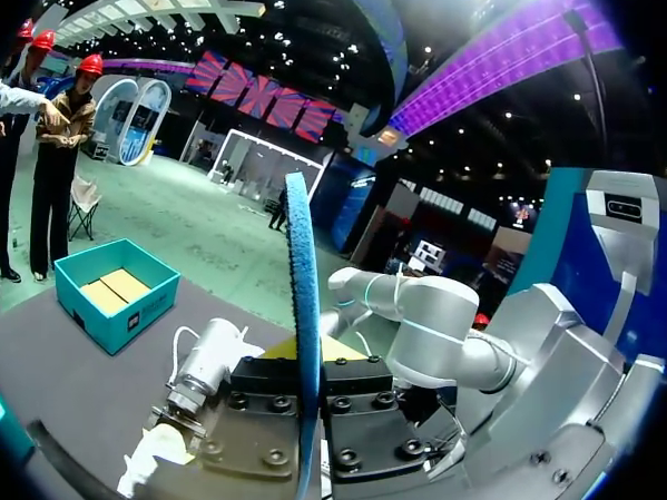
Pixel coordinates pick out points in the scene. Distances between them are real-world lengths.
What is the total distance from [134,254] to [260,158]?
6519mm

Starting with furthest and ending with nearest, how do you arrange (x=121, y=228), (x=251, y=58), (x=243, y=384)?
1. (x=251, y=58)
2. (x=121, y=228)
3. (x=243, y=384)

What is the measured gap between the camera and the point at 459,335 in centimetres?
30.9

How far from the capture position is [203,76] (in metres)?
4.855

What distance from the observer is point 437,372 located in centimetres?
31.1

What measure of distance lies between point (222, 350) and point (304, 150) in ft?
22.154

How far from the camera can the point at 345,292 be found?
0.672 metres

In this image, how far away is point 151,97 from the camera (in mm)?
3540

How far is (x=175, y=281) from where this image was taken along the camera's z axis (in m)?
0.659

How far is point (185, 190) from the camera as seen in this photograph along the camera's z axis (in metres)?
4.877

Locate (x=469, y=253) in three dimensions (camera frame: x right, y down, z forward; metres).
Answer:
(3.412, 0.083, 5.216)

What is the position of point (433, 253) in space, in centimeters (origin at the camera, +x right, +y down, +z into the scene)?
(247.7, 8.2, 546.0)

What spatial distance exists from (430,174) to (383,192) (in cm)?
149.9

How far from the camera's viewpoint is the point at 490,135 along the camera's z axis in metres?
4.053

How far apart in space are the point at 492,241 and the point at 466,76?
3.815m

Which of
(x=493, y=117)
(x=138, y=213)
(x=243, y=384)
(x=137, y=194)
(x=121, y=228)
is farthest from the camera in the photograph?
(x=493, y=117)

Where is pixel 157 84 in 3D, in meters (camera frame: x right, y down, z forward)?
(-4.236, -4.098, 3.419)

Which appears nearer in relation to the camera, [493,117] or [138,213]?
[138,213]

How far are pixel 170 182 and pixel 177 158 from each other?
157.1 cm

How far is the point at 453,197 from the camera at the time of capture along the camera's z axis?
5771mm

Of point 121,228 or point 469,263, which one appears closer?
point 121,228

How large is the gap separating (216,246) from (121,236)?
4.934ft

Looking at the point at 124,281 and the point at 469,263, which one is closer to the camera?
the point at 124,281
